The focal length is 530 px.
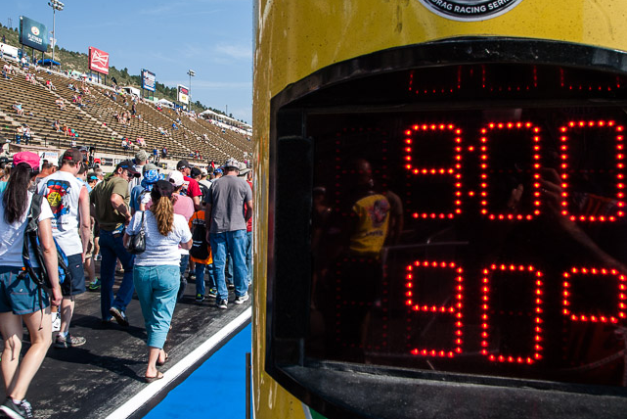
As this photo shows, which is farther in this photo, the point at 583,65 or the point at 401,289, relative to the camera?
the point at 401,289

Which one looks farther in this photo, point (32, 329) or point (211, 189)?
point (211, 189)

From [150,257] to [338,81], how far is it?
416cm

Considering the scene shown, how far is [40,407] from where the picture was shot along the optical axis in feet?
14.4

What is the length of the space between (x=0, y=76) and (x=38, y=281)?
43594mm

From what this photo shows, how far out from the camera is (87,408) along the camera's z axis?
14.4 ft

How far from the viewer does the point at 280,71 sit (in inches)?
68.5

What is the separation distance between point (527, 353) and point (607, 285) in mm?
302

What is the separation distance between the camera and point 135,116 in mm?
52030

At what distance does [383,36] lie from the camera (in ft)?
5.00

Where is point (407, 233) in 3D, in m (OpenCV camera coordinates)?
(0.29, 0.07, 1.69)

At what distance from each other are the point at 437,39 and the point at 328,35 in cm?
33

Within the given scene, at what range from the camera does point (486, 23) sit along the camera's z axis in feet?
4.83

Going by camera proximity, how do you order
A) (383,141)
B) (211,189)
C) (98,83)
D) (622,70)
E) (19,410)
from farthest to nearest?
(98,83) → (211,189) → (19,410) → (383,141) → (622,70)

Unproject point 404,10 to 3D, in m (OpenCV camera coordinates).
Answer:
(0.26, -0.57, 1.51)

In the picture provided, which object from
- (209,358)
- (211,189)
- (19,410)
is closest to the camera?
(19,410)

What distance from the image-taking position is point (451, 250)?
1682mm

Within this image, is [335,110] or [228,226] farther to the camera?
[228,226]

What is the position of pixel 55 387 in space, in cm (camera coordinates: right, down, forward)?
(-234, 161, 482)

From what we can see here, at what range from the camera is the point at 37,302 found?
13.5 feet

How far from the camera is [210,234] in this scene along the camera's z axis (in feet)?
26.2

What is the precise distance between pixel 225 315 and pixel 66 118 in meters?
36.8

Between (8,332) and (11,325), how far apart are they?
62mm
